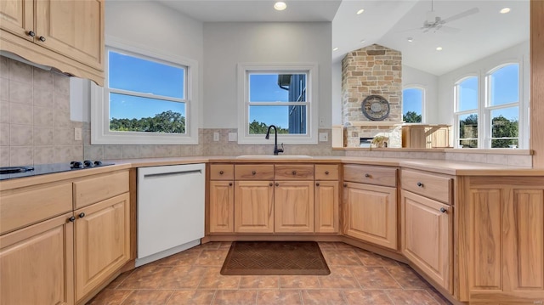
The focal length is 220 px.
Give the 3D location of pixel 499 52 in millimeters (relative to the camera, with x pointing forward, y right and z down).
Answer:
(5734, 5873, -2591)

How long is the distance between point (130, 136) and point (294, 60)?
2052 mm

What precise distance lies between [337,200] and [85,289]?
1.98 metres

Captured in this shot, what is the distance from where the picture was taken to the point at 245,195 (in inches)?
86.4

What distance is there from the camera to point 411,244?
170cm

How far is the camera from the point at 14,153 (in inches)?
54.9

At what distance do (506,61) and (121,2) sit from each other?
26.5 ft

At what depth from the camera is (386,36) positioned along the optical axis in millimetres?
6047

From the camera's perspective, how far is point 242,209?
2199 mm

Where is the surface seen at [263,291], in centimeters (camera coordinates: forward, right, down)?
(152, -6, 96)

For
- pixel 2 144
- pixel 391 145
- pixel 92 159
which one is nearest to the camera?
pixel 2 144

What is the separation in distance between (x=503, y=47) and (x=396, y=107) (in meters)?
2.65

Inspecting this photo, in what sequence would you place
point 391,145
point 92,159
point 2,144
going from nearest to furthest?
point 2,144, point 92,159, point 391,145

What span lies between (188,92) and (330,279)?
2.43 m

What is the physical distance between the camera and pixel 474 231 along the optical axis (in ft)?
4.25

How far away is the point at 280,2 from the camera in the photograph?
2414 millimetres

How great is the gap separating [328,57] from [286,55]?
1.74ft

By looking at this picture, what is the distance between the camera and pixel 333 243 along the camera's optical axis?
2.28m

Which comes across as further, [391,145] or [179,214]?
[391,145]

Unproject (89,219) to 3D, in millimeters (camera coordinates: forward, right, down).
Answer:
(1312, -1077, 397)

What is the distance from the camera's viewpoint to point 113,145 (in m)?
2.13

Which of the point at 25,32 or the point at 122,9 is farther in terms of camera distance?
the point at 122,9

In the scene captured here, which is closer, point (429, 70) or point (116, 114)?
point (116, 114)
